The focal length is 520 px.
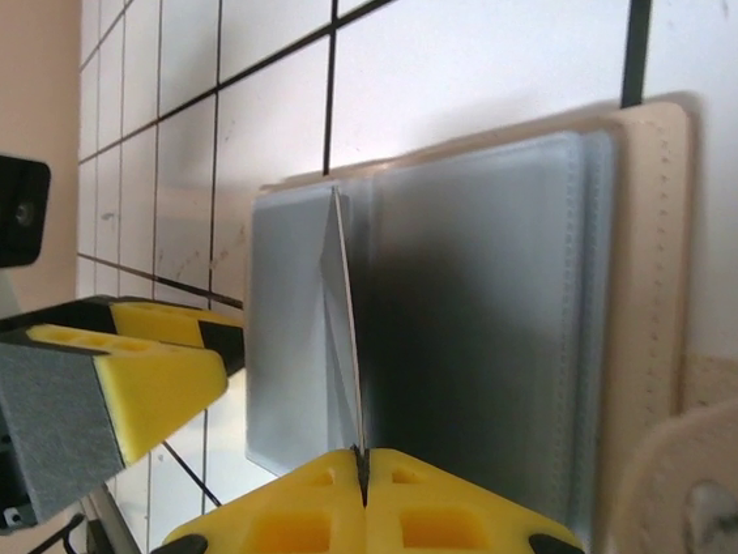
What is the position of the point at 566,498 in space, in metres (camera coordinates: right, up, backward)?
(0.037, -0.041, -0.096)

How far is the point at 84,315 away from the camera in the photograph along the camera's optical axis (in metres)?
0.213

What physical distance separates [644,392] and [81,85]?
62.8 cm

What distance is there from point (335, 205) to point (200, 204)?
14.6cm

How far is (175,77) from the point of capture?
0.980 feet

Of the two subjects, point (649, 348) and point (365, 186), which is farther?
point (365, 186)

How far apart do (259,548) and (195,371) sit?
0.359 ft

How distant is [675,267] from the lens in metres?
0.087

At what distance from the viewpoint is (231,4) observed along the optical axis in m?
0.236

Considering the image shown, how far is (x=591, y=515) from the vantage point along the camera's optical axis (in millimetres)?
95

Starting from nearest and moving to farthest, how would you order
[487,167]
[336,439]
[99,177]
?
[487,167] → [336,439] → [99,177]

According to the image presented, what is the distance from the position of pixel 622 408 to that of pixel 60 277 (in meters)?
0.667

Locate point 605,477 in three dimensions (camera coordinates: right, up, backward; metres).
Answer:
(0.043, -0.037, -0.094)

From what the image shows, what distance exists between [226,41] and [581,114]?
7.54 inches

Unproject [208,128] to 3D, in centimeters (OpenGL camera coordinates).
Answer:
(-8.0, 7.4, -25.7)

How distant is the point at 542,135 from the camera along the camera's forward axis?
10.8 cm

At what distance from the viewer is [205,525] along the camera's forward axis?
0.064 meters

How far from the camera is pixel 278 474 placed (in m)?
0.171

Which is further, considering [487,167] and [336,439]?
[336,439]

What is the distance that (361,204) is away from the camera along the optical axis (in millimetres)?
144

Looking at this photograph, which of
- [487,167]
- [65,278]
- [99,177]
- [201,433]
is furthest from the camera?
[65,278]

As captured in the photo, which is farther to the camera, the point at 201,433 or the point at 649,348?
the point at 201,433

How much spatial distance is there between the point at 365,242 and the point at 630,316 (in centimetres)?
7.1
